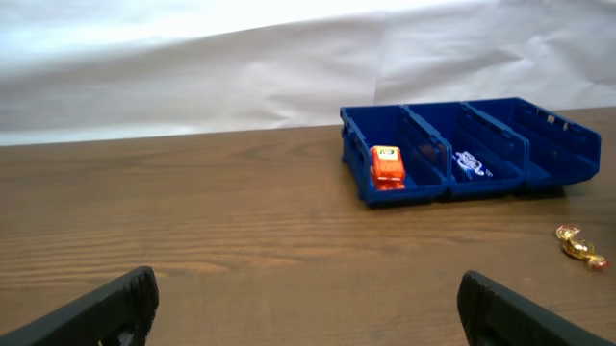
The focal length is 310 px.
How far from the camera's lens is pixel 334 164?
19.81 inches

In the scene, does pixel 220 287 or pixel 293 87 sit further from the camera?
pixel 293 87

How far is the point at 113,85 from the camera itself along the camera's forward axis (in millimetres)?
560

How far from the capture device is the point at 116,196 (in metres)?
0.441

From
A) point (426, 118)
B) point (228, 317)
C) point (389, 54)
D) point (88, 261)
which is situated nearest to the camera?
point (228, 317)

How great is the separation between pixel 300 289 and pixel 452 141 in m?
0.375

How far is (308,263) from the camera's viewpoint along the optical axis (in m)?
0.327

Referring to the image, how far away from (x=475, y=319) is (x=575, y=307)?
0.286 meters

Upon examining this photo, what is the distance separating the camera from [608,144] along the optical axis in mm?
537

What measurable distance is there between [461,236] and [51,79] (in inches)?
27.42

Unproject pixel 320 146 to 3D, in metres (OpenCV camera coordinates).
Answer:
(0.035, -0.049, 0.560)

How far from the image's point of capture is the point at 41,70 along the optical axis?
21.18 inches

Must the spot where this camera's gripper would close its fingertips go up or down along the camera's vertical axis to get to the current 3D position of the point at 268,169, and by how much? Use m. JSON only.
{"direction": "up", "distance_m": 0.043}

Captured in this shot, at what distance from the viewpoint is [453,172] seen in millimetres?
437

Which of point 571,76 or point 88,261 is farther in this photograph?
point 571,76

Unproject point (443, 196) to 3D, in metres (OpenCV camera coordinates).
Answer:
(0.182, 0.029, 0.398)

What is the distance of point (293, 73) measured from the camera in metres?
0.571

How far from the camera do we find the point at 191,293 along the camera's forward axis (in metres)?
0.298

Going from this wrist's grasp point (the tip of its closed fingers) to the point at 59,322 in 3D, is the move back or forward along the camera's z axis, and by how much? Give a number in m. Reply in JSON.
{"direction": "back", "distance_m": 0.031}

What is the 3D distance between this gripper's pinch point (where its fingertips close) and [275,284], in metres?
0.223

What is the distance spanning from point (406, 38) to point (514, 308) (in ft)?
1.877

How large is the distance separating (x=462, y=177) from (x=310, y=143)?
0.257m

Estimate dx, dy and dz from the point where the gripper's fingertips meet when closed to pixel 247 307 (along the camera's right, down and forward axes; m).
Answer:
(-0.049, 0.086, 0.188)

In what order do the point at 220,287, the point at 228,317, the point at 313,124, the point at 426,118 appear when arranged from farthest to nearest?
the point at 313,124
the point at 426,118
the point at 220,287
the point at 228,317

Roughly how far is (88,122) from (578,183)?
825mm

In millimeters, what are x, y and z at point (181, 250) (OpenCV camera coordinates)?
(-134, 86, 349)

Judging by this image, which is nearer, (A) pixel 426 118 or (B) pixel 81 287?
(B) pixel 81 287
